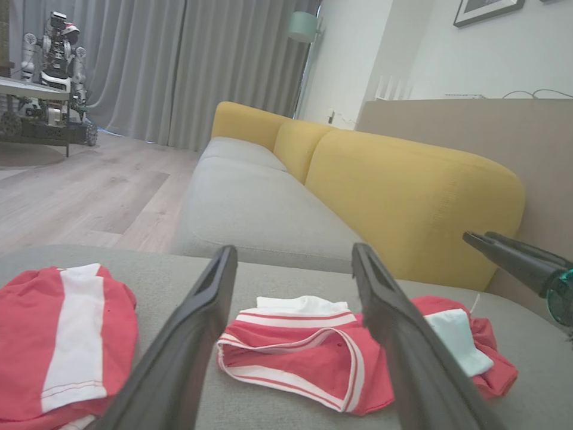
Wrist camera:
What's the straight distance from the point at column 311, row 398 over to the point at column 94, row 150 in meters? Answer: 2.86
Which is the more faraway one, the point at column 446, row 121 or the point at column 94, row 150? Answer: point at column 94, row 150
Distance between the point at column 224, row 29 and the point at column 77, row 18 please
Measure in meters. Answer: 1.51
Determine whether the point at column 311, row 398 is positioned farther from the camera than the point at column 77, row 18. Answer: Nope.
